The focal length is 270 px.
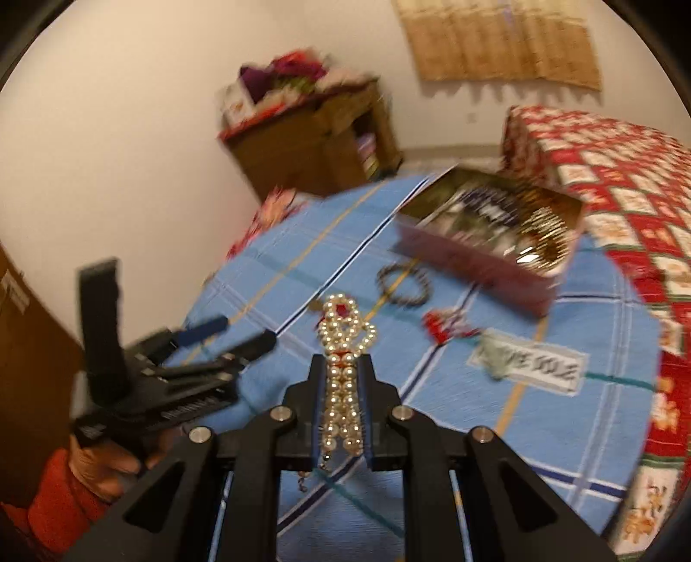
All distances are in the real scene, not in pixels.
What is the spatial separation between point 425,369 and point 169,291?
122.1cm

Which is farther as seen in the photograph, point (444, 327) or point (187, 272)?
point (187, 272)

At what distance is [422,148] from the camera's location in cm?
190.1

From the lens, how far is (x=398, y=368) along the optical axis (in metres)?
0.207

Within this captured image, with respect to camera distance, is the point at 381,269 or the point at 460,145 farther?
the point at 460,145

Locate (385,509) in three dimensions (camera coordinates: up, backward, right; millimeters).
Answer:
(-138, -127, 31)

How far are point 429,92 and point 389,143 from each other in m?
0.562

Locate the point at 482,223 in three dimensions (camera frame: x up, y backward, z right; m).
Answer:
(0.084, -0.268, 0.169)

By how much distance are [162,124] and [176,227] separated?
0.538 metres

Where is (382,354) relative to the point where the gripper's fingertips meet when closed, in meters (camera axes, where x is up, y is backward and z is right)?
(-0.014, -0.094, 0.038)

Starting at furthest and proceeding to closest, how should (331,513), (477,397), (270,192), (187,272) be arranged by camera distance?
(270,192), (187,272), (477,397), (331,513)

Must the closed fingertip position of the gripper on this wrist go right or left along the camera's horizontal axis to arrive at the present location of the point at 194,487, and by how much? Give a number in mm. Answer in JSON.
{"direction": "left", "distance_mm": 34}

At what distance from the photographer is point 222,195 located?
4.143 feet

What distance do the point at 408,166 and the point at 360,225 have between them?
1.927 m

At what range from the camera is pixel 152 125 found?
2.654 feet

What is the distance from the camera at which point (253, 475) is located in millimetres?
49

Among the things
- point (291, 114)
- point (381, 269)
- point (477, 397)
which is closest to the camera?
point (477, 397)

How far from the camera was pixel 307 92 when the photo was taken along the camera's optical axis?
117.5 centimetres

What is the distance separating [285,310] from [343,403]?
0.214 metres

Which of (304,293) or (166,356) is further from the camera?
(304,293)

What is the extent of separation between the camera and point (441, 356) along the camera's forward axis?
200 mm

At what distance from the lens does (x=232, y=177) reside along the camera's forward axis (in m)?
1.303

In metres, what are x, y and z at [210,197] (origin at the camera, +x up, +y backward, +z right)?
(0.510, -1.204, -0.660)

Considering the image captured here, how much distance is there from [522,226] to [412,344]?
0.184m

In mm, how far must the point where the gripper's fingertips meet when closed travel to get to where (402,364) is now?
98

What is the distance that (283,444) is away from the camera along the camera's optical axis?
2.56 inches

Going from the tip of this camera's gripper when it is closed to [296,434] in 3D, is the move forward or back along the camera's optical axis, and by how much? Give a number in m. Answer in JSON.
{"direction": "back", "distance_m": 0.060}
